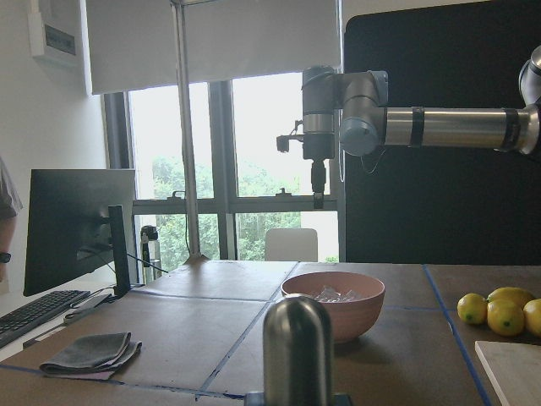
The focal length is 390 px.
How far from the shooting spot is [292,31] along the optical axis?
95.47 inches

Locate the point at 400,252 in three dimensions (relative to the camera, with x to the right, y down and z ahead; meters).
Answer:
(0.710, 0.259, 2.160)

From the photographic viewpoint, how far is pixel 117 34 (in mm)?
2669

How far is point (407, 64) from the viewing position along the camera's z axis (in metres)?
2.159

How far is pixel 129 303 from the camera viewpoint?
99.9cm

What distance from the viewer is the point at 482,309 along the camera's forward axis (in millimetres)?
757

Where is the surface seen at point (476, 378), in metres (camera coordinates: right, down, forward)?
(0.306, 0.258, 0.583)

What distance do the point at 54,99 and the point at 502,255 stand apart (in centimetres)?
274.1

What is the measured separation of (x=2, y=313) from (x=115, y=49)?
2.023 meters

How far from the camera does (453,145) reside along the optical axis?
75.1 cm

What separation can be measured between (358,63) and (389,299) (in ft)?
5.420

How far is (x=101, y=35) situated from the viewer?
8.845ft

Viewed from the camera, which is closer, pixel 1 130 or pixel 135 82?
pixel 1 130

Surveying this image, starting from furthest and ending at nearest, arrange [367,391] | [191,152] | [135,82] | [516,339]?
[135,82]
[191,152]
[516,339]
[367,391]

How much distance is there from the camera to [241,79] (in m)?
2.545

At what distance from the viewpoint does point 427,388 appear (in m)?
0.564

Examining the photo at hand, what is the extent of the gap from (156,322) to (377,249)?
5.160 ft

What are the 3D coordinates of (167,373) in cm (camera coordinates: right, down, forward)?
(-16.8, 27.4, 63.9)

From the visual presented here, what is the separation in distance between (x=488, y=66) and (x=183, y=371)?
2.171 metres

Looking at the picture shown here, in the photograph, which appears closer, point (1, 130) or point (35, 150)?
point (1, 130)

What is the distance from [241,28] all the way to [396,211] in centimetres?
149.0

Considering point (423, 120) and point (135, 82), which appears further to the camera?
point (135, 82)

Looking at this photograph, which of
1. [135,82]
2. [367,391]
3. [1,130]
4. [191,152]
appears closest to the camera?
[367,391]
